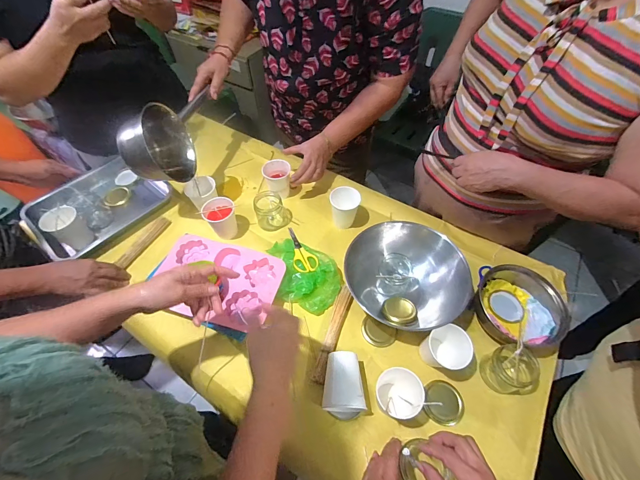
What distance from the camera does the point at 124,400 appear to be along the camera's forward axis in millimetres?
286

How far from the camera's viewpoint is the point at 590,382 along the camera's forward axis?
0.466 meters

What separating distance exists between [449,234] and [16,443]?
2.463 feet

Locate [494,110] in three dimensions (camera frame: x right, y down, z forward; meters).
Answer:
(0.308, -0.229, 0.535)

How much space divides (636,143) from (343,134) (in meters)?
0.527

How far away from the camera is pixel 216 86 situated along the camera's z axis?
0.744 m

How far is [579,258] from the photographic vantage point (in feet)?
4.299

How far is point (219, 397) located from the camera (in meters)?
0.570

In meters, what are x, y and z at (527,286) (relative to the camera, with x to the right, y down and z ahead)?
(0.420, 0.095, 0.614)

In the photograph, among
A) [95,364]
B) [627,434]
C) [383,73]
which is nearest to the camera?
[95,364]

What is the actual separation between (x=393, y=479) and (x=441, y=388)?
177 millimetres

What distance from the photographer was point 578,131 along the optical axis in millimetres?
455

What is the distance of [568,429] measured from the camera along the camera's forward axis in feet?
1.606

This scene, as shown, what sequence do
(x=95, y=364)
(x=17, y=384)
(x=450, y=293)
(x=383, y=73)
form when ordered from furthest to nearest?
(x=383, y=73)
(x=450, y=293)
(x=95, y=364)
(x=17, y=384)

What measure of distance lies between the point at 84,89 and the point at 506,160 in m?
0.957

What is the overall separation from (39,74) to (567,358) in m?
1.751

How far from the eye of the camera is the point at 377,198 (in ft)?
2.563

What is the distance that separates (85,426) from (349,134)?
2.360 ft

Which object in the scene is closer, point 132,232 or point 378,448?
point 378,448

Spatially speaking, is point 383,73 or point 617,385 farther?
point 383,73

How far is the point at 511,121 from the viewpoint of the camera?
509 mm

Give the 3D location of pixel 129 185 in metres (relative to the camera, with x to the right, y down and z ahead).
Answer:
(-0.509, -0.145, 0.809)

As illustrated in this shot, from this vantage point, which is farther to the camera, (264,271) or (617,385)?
(264,271)
